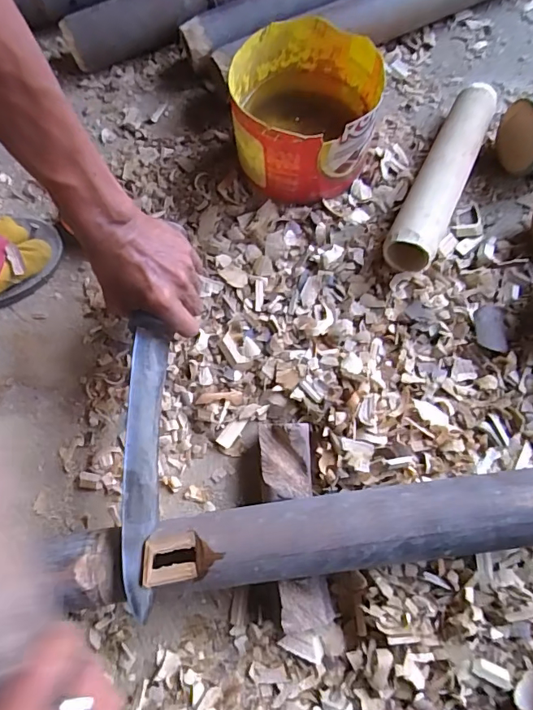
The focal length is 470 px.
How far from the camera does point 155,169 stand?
0.527 meters

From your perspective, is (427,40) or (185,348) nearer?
(185,348)

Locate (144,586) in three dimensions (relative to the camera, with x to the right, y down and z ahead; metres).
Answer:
(-0.089, 0.169, 0.344)

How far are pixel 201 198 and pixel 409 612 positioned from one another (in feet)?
1.441

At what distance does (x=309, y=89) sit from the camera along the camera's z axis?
1.694 feet

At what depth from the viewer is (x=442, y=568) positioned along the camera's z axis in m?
0.388

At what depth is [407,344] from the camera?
453mm

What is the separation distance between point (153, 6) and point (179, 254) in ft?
1.106

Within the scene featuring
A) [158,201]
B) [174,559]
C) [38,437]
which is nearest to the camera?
[174,559]

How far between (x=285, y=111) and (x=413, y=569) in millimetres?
477

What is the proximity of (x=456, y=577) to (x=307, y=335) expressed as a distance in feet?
0.797

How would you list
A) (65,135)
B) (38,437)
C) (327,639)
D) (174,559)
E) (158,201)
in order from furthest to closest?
(158,201), (38,437), (327,639), (174,559), (65,135)

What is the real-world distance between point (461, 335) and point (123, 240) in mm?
317

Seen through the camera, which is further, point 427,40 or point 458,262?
point 427,40

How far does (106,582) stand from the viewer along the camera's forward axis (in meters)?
0.348

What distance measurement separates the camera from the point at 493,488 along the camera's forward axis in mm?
355

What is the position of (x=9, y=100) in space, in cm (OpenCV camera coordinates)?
(-14.6, -14.5, 26.9)

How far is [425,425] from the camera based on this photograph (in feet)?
1.370

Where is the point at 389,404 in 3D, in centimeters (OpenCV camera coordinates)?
(11.3, 4.6, 43.5)

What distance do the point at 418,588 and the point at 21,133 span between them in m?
0.432

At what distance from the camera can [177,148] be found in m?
0.538

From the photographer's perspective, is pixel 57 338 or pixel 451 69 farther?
pixel 451 69

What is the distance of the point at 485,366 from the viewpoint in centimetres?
44.2
